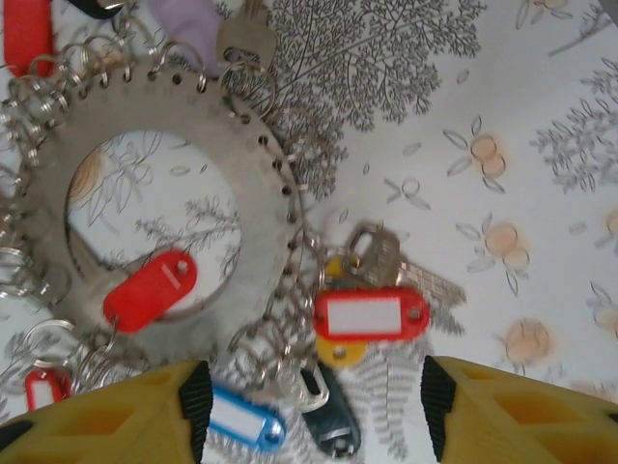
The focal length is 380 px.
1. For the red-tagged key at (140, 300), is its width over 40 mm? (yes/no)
no
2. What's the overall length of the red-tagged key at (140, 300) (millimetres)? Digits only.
49
